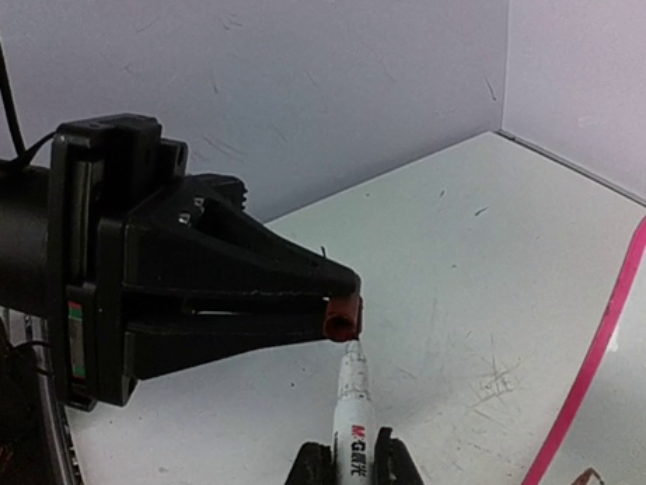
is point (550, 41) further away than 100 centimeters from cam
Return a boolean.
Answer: False
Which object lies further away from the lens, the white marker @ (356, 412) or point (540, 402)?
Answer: point (540, 402)
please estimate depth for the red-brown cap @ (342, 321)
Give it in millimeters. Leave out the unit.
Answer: 165
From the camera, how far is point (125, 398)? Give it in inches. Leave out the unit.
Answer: 6.1
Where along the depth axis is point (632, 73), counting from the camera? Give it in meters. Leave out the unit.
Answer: 0.533
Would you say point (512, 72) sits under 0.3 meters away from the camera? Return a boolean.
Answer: False
